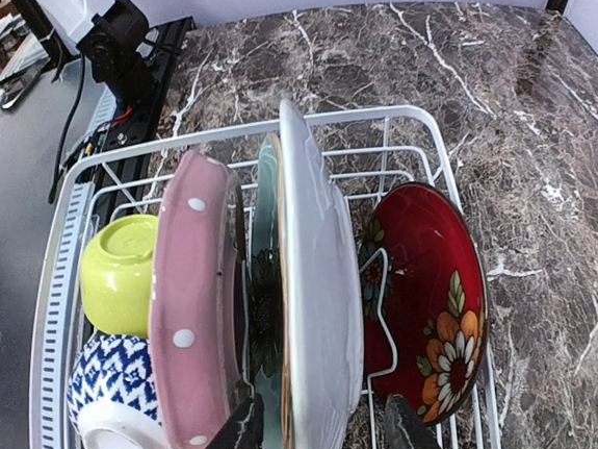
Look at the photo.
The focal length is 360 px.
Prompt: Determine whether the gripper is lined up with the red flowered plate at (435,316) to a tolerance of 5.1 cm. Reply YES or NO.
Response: NO.

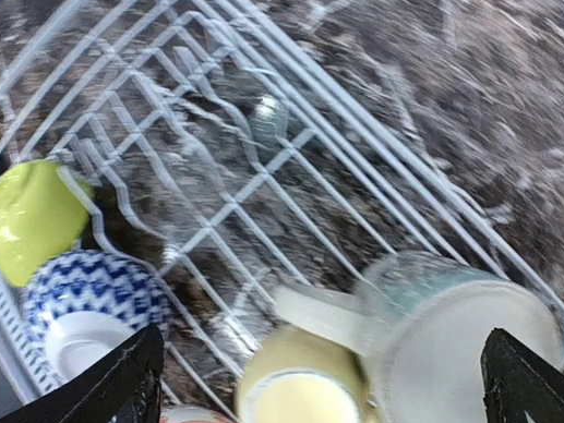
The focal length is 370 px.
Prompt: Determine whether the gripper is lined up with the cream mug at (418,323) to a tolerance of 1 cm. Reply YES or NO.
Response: NO.

